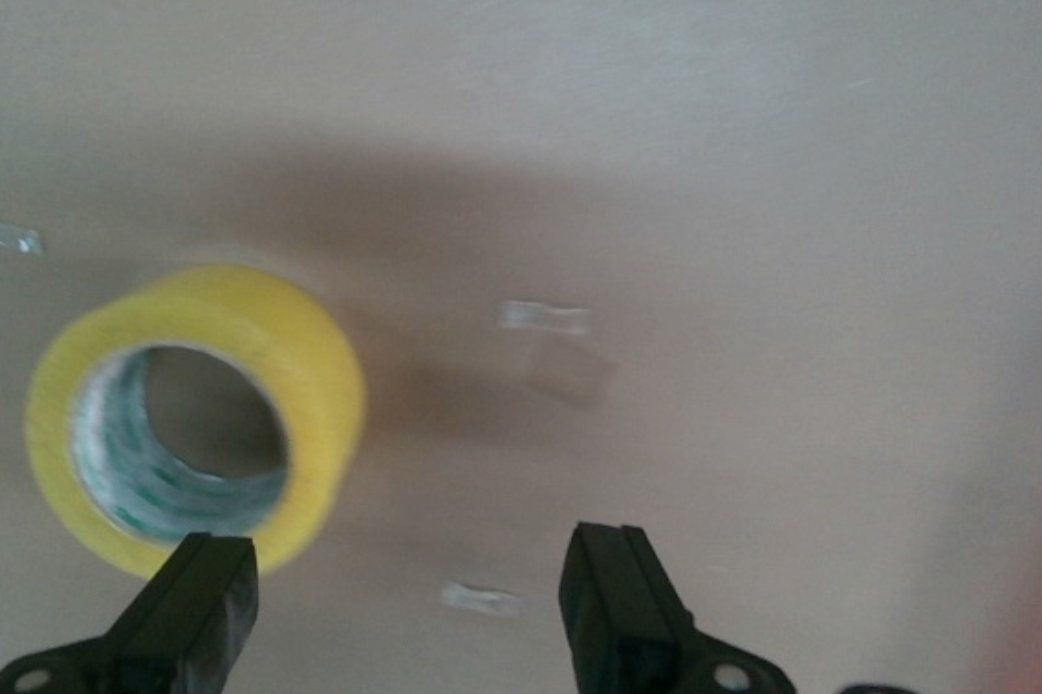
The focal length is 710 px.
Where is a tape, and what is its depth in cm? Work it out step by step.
Position in the image: (129, 498)
Edge pixels: (26, 425), (362, 415)
Span in pixels = √((362 − 26)² + (425 − 415)²) = 336 px
Physical span ≈ 11.5 cm
Distance from the camera = focal length × physical span ÷ span in pixels = 710 × 11.5 ÷ 336 = 24.3 cm
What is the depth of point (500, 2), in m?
0.240
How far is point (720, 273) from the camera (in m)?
0.262
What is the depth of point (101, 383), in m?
0.246
